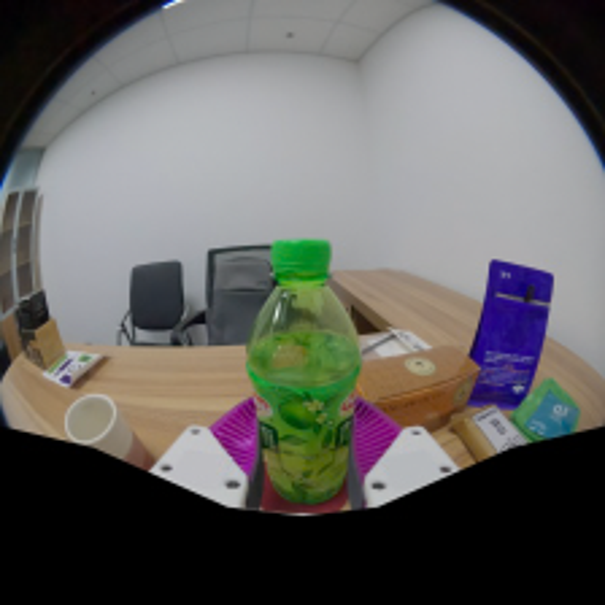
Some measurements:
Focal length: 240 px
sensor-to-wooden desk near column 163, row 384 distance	29.7 centimetres
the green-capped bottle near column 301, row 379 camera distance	8.5 centimetres
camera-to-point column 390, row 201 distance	125.2 centimetres
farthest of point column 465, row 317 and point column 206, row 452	point column 465, row 317
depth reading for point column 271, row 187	136.1 centimetres
